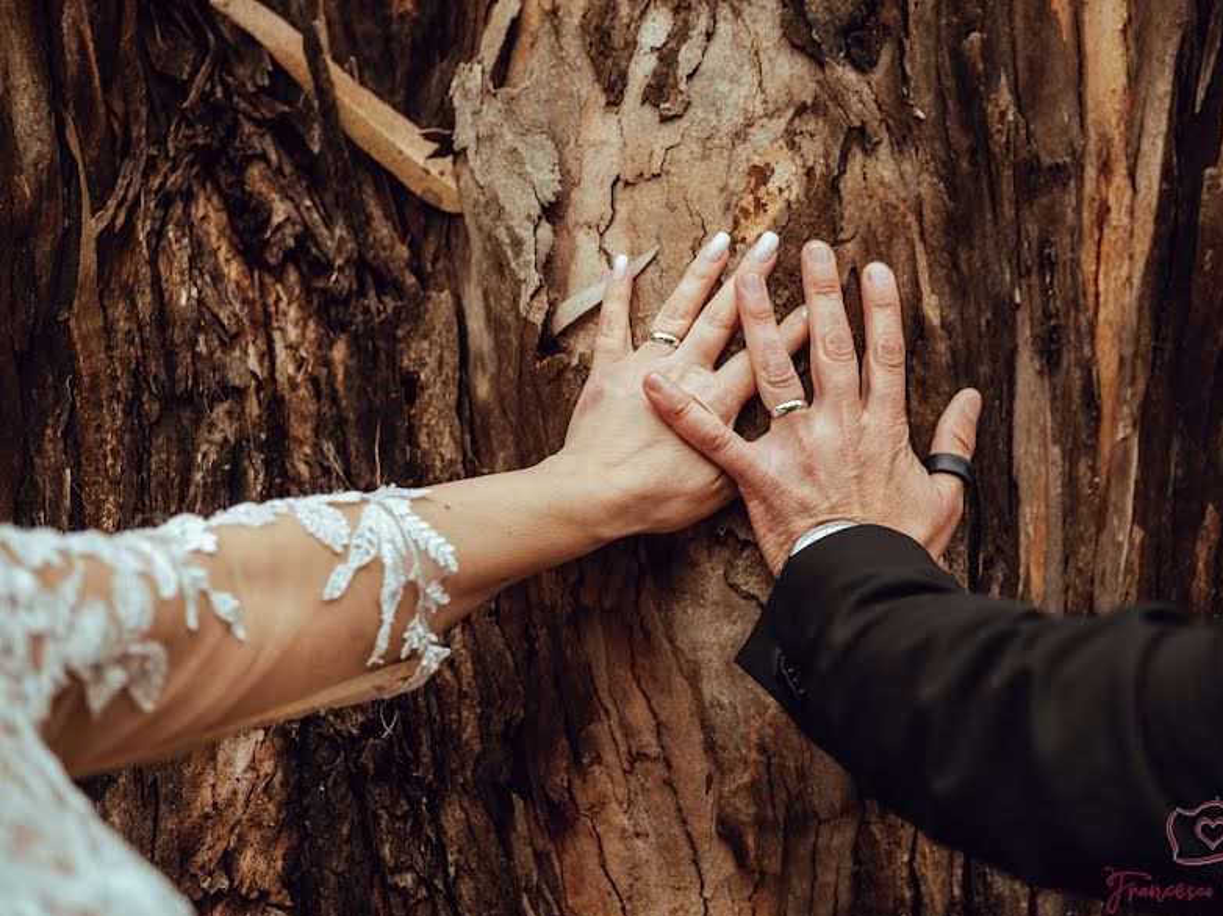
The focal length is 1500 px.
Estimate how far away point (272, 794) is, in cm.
100.5
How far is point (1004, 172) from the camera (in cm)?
94.4
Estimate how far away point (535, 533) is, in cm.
86.7
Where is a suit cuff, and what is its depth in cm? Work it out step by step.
Pixel: (821, 605)
Opposite edges: (753, 679), (893, 530)
Apparent size = √((893 − 753)² + (679 − 530)²) = 204 px
True size ≈ 11.5 cm
Depth = focal length × true size / apparent size = 1500 × 11.5 / 204 = 84.6 cm
